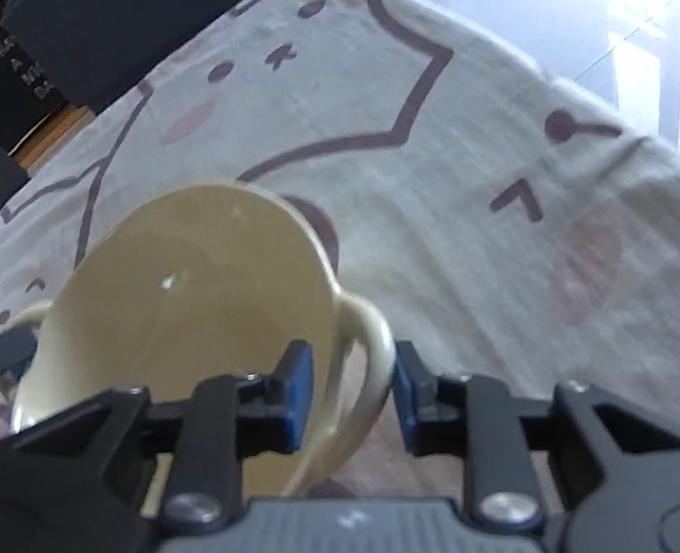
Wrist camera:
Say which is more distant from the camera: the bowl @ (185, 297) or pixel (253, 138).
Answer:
Pixel (253, 138).
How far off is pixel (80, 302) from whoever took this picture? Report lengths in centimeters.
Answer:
19.9 centimeters.
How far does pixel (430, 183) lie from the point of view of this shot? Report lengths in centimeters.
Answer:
25.3 centimeters.
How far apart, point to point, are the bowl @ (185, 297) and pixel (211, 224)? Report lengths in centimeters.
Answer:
3.0 centimeters.
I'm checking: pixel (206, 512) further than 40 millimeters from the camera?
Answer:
Yes.
